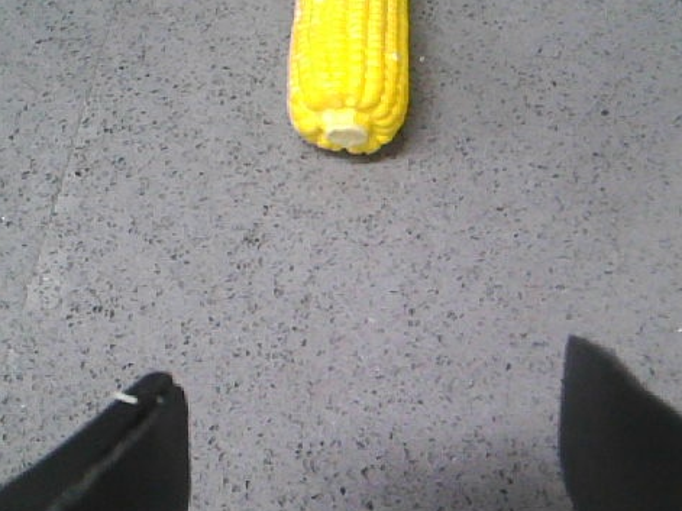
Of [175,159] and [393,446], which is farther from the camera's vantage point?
[175,159]

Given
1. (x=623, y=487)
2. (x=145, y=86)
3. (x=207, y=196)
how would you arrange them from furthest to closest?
(x=145, y=86) > (x=207, y=196) > (x=623, y=487)

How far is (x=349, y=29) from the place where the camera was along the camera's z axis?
11.37 inches

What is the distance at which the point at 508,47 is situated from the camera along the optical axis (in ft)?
1.115

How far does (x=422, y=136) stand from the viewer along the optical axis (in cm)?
31.6

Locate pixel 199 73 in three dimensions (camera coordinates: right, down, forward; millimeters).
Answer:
(-67, -86, 337)

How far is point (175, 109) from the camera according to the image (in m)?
0.326

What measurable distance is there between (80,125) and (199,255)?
0.294 ft

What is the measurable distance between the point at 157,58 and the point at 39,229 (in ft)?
0.329

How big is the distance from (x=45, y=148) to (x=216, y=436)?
15.3 centimetres

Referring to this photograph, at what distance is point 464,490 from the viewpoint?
246mm

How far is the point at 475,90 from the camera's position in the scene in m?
0.328

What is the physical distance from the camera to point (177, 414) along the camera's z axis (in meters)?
0.112

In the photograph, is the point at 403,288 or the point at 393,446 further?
the point at 403,288

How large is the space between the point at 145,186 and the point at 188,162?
2.1 cm

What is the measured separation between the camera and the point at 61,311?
0.281 meters

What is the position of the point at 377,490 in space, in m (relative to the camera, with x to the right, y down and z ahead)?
(0.012, 0.079, 0.247)

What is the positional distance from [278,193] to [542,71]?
139mm

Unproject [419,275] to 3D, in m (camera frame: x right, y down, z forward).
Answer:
(0.031, 0.008, 0.284)

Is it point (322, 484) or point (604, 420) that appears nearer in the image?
point (604, 420)

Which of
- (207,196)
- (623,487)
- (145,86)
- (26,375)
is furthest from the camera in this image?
(145,86)

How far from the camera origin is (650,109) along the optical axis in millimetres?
319

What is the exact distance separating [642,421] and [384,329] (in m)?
0.184
